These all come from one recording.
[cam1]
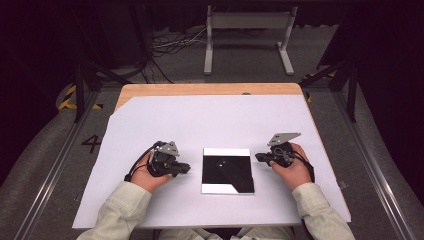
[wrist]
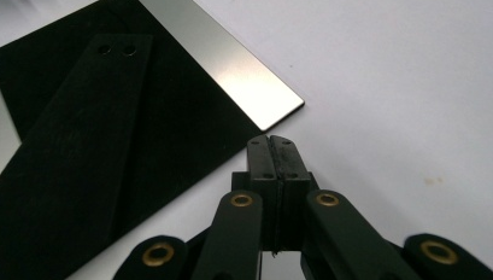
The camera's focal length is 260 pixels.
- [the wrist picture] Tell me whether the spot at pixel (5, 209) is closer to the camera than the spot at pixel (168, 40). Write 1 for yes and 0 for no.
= 1
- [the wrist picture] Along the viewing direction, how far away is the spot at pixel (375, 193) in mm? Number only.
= 123
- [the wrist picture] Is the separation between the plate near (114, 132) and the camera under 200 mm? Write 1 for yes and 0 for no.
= 1
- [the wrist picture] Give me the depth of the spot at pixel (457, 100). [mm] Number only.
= 143
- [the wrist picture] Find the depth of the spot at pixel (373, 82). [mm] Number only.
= 150
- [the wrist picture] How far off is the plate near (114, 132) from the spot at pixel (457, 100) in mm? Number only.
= 187
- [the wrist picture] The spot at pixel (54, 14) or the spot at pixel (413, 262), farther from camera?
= spot at pixel (54, 14)
